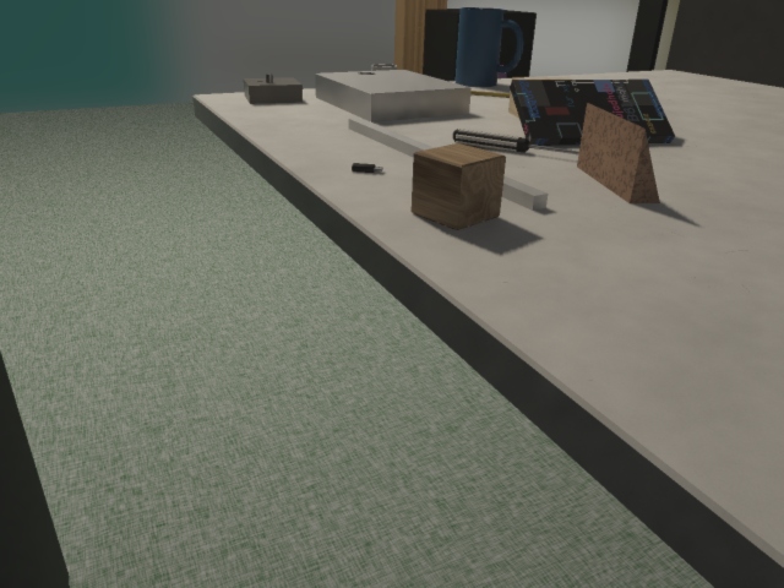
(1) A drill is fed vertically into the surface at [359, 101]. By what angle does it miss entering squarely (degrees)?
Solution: roughly 90°
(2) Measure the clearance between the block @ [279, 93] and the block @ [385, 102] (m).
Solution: roughly 0.023 metres
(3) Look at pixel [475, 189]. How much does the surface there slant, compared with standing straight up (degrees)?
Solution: roughly 0°
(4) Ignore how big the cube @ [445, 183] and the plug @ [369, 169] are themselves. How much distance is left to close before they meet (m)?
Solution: roughly 0.086 metres
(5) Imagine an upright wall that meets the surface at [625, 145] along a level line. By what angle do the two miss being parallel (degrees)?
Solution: roughly 0°
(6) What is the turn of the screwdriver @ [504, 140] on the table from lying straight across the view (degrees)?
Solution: roughly 29°
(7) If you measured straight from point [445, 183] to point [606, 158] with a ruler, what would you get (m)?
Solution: roughly 0.172 metres
